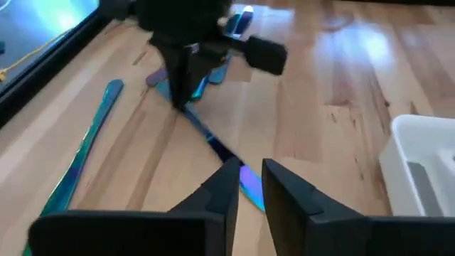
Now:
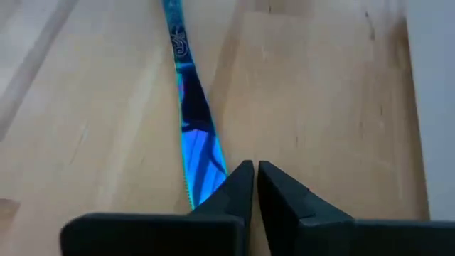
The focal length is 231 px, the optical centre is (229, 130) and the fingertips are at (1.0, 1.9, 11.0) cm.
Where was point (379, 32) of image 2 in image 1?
[366, 174]
